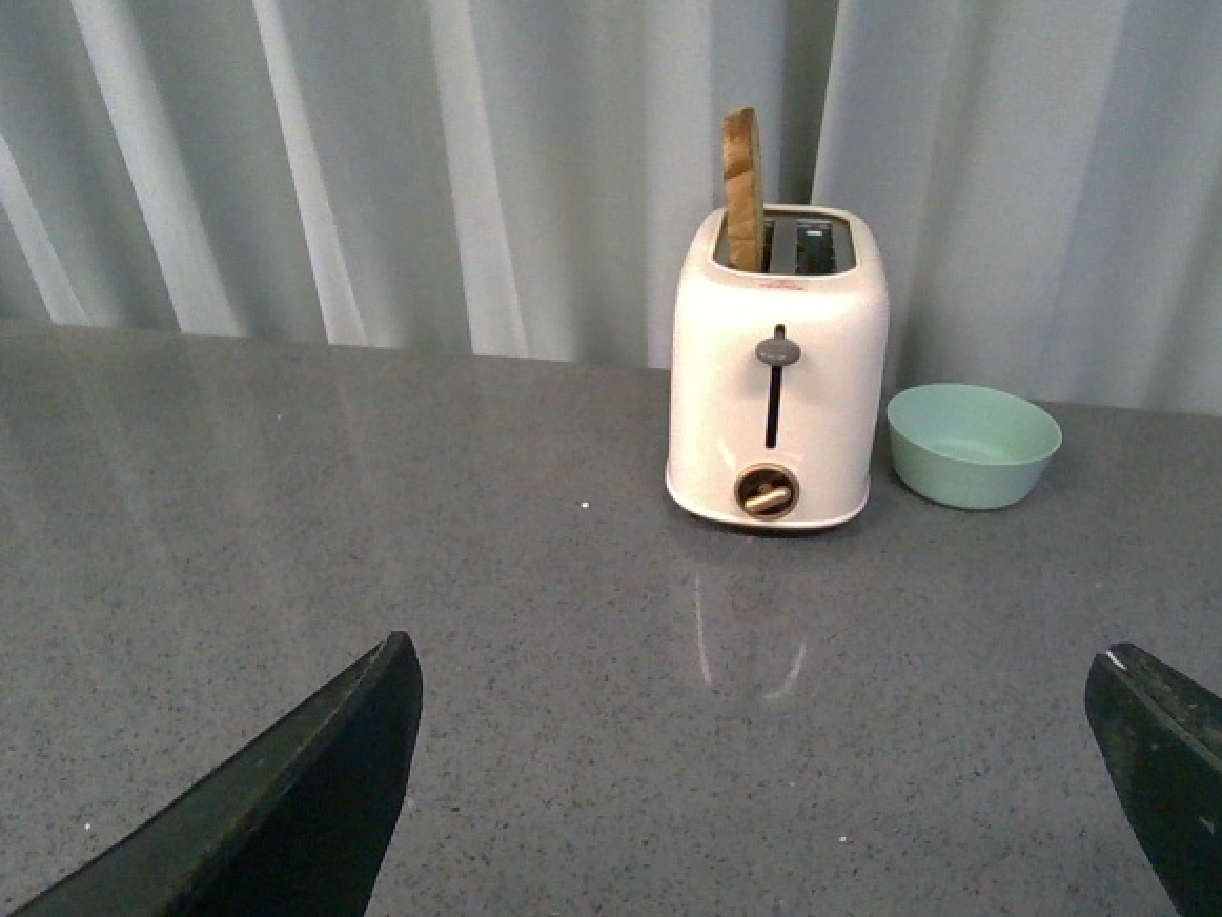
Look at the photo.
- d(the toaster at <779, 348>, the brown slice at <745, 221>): 0.108 m.
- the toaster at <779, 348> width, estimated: 0.121 m.
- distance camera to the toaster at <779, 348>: 0.450 m.
